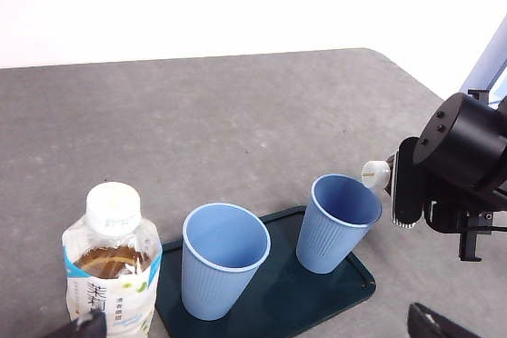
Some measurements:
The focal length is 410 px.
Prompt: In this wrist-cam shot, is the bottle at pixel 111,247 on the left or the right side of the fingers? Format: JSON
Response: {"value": "left"}

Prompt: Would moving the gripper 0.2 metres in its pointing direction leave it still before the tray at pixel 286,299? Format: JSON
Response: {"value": true}

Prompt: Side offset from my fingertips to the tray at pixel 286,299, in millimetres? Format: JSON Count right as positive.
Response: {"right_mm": 32}

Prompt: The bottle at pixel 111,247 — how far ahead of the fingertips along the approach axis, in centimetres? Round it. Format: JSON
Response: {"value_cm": 13}

